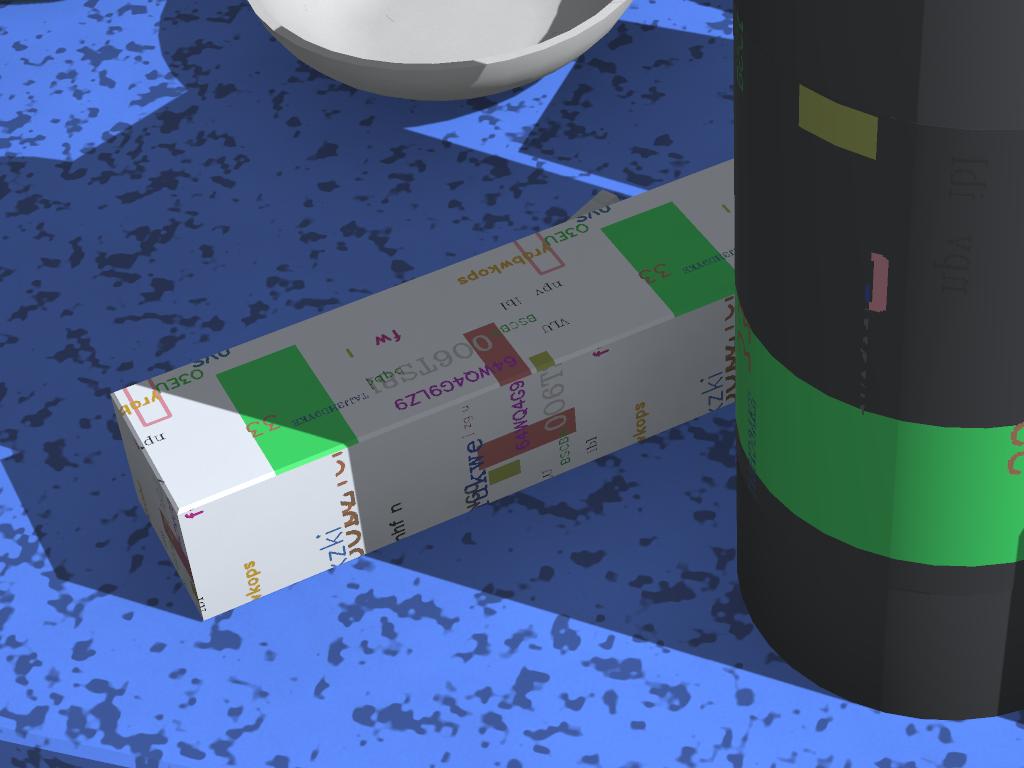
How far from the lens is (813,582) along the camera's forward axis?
1.547 ft

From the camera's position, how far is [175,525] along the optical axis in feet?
1.649

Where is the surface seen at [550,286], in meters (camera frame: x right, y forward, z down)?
(0.009, 0.538, -0.023)

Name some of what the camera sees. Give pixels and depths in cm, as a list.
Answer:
- box [438, 393]: 51.4 cm

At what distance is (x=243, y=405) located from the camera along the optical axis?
516 millimetres

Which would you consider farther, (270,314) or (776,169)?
(270,314)

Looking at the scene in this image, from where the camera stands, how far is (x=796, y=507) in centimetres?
46.1

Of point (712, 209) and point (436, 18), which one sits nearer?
point (712, 209)

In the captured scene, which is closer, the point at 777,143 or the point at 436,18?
the point at 777,143

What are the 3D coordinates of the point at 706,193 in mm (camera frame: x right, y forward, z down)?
(47, 559, -46)

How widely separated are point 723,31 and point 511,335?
18.2 cm

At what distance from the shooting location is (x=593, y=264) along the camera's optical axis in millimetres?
543

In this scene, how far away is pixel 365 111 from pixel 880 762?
0.265 meters

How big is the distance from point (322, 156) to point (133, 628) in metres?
0.174

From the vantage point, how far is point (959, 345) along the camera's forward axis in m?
0.410

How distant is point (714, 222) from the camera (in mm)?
551

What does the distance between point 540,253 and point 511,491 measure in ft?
0.188

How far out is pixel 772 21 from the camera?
390 millimetres
